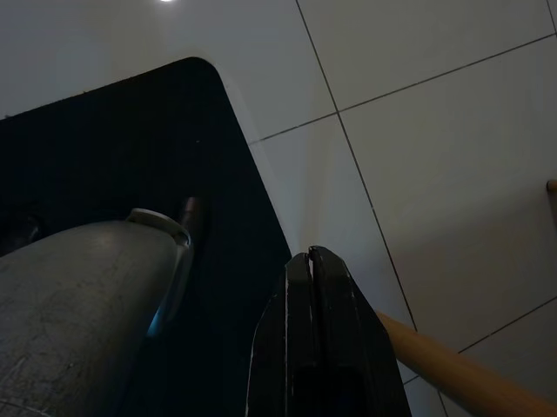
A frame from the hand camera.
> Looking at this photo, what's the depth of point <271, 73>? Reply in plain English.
The z-distance from the camera to point <271, 73> is 65.5cm.
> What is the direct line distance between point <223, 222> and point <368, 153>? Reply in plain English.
The vector from point <223, 222> to point <368, 153> has a length of 31.9cm.
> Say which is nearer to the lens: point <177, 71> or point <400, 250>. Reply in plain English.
Looking at point <177, 71> and point <400, 250>, what sits nearer the lens is point <177, 71>.
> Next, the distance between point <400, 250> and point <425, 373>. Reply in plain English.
Taking depth into account, point <400, 250> and point <425, 373> are 40.3cm apart.
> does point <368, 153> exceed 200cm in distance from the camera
no
